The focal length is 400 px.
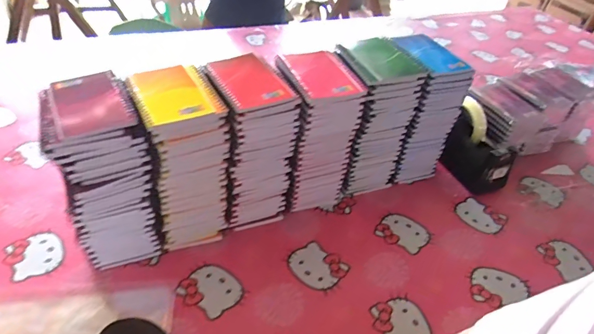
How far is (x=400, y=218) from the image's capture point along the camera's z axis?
0.68 metres

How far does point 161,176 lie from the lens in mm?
512

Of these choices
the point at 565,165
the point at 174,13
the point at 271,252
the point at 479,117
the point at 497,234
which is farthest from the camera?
the point at 174,13

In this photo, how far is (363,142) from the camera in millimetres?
639

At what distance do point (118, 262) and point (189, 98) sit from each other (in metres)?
0.26

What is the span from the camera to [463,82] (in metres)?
0.64

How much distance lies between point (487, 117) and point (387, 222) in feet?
0.96

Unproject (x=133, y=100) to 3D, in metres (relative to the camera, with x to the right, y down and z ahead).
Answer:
(-0.202, -0.082, 0.495)

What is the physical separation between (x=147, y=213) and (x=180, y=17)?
2.37 meters

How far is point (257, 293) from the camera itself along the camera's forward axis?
558 mm

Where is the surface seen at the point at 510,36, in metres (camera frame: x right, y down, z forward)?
(0.750, -0.458, 1.409)

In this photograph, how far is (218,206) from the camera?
0.59 meters

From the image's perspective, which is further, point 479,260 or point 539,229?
point 539,229

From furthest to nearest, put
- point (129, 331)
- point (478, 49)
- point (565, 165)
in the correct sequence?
point (478, 49) → point (565, 165) → point (129, 331)

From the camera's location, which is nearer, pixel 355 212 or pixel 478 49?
pixel 355 212

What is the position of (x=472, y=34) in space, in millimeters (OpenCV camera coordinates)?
(580, -439, 1326)

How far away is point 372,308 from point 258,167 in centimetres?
25.4

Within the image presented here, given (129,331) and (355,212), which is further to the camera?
(355,212)

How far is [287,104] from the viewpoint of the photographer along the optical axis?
52.8 cm

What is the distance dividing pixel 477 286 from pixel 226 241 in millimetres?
383

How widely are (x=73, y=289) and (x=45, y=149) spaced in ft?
0.69

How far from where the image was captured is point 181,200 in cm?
55.1

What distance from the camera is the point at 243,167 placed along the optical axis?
565mm
